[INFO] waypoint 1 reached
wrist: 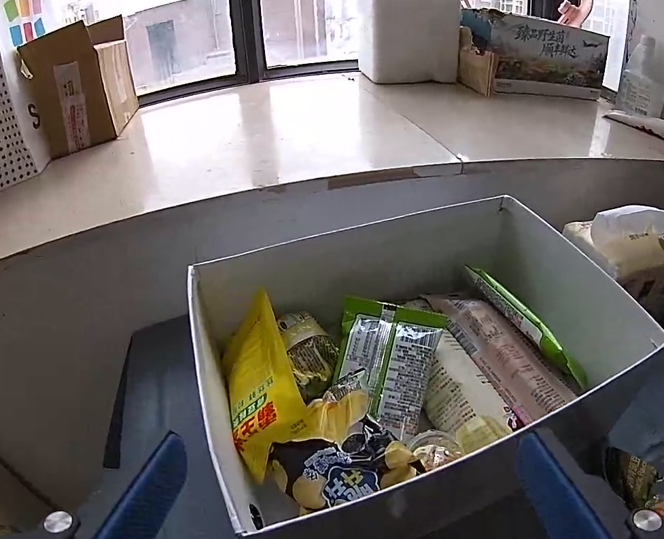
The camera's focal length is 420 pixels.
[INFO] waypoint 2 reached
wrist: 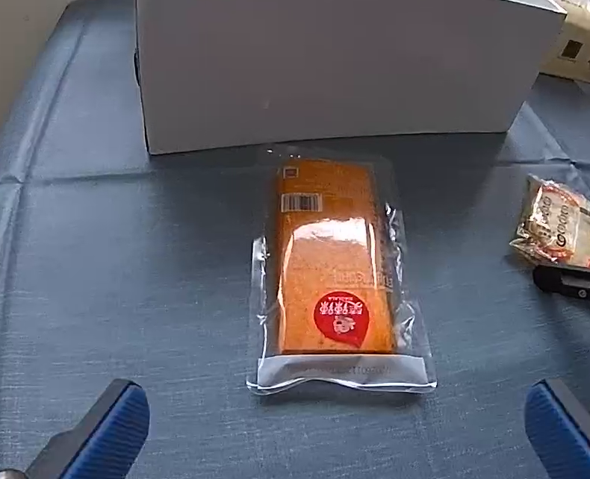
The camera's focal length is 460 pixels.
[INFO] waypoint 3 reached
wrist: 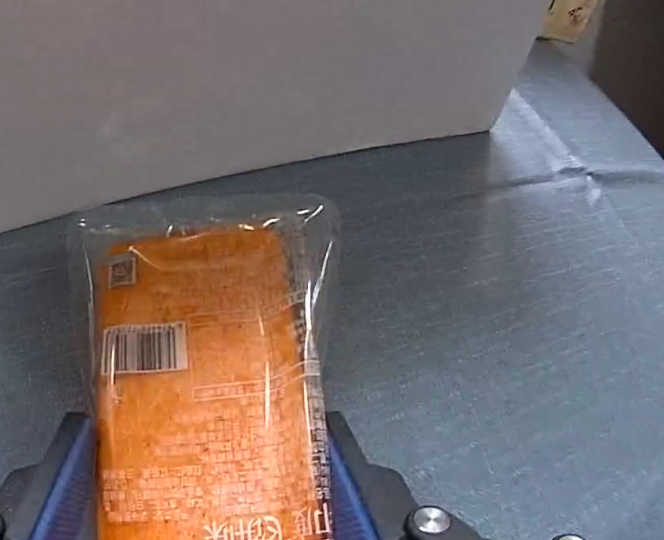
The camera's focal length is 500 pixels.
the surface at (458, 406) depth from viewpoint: 15.8 cm
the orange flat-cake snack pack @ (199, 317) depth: 13.0 cm
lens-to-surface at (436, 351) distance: 16.8 cm
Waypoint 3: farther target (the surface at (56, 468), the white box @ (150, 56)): The white box @ (150, 56)
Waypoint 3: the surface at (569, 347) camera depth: 18.6 cm
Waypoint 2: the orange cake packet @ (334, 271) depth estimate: 22.5 cm
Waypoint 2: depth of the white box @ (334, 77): 26.7 cm
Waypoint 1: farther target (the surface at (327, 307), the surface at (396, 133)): The surface at (396, 133)
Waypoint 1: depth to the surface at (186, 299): 42.0 cm
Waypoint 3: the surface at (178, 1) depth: 11.9 cm
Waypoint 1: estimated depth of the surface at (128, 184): 42.2 cm
